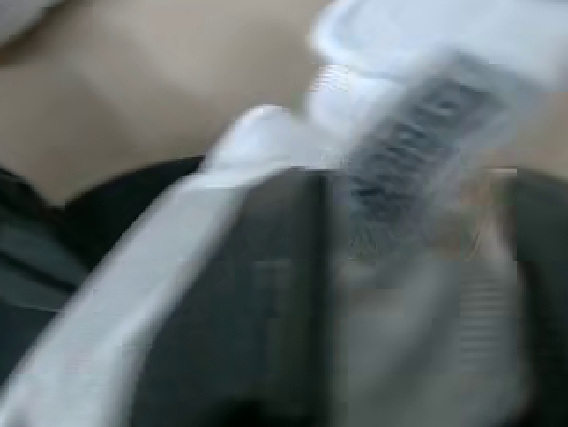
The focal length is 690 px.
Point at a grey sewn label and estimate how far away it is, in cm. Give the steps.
Location: (463, 110)
Endpoints: (386, 113), (456, 180)
Span in the image = √((456 − 386)² + (180 − 113)²) = 97 px
True span ≈ 1.4 cm
Distance = focal length × true span ÷ span in the image = 690 × 1.4 ÷ 97 = 10.0 cm
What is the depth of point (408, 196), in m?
0.096
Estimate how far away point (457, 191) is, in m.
0.100
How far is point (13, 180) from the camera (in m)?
0.171
